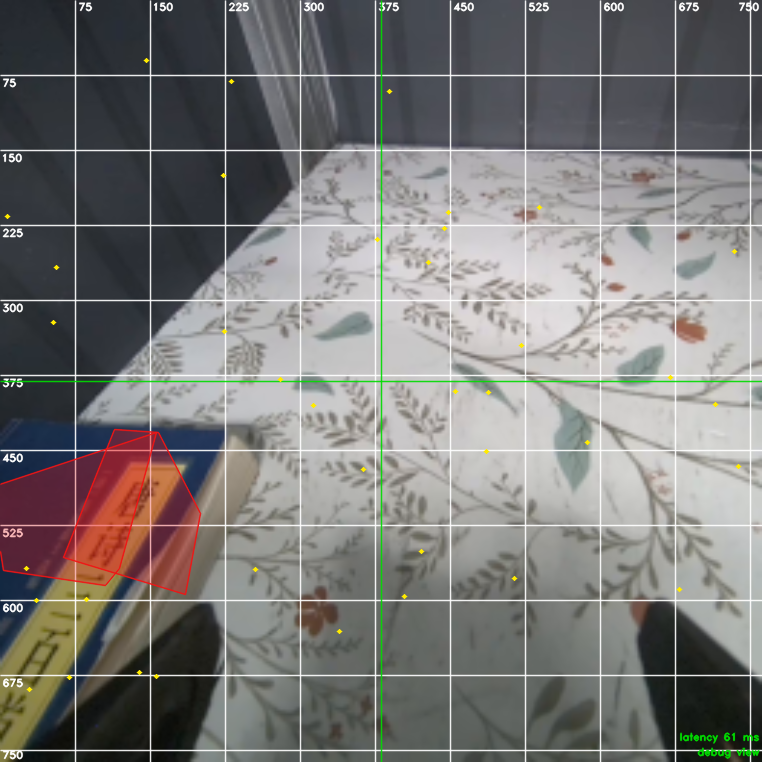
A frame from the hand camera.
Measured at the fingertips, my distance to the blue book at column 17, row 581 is 15.4 centimeters.
